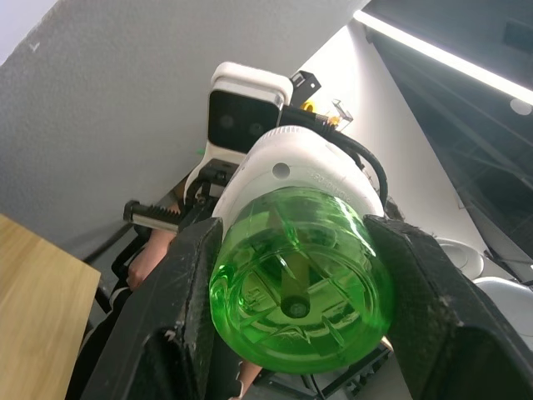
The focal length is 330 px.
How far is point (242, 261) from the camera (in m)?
0.080
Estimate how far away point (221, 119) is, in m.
0.193
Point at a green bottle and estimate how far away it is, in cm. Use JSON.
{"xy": [301, 285], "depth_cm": 8.0}
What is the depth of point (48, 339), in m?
0.379
